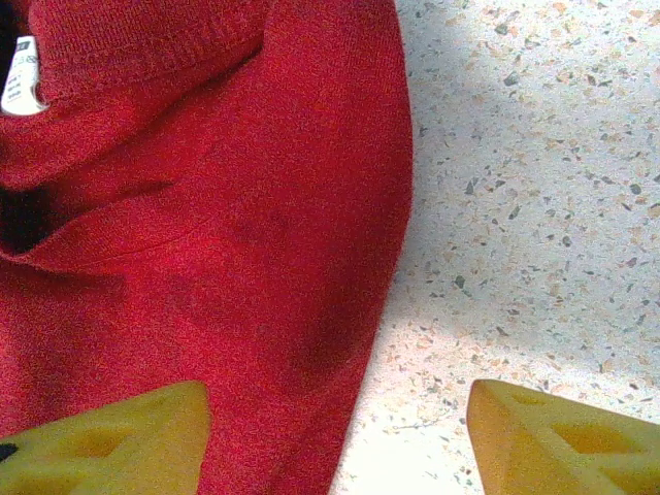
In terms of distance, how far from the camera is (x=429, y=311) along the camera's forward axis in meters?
0.14

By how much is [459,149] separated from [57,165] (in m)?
0.14

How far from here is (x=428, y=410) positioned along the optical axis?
139 millimetres

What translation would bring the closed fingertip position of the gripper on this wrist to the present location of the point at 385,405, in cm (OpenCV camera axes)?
(1.8, 2.0, 5.0)

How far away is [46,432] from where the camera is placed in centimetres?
6.7

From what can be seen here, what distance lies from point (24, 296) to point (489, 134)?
0.610 ft

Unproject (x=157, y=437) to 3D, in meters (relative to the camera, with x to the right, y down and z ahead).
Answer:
(-0.030, 0.032, 0.068)

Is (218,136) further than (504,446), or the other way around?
(218,136)

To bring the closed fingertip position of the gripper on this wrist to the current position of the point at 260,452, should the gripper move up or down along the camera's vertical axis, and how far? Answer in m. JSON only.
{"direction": "down", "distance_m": 0.039}

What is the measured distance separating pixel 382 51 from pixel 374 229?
5.6 centimetres

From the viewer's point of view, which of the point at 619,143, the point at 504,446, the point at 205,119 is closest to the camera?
the point at 504,446

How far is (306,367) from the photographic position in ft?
0.47

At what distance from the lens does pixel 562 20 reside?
126mm

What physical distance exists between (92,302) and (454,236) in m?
0.14

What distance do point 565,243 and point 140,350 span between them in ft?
0.52

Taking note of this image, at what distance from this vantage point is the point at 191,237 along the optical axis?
14.7 centimetres

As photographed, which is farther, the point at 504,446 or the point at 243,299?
the point at 243,299

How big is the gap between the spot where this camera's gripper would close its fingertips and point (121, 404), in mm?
45

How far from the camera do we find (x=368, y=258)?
138 mm

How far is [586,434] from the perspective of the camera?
2.78 inches

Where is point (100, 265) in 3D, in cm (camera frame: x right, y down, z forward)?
(-8.8, 0.5, 15.3)

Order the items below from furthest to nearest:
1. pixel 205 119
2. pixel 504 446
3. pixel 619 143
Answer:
pixel 205 119 > pixel 619 143 > pixel 504 446

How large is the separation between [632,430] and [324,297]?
0.303ft

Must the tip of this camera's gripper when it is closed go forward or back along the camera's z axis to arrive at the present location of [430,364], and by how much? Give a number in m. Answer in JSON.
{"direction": "forward", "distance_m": 0.046}

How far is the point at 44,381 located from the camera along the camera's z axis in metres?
0.16

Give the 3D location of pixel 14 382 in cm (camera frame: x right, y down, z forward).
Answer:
(-13.0, 5.3, 16.4)
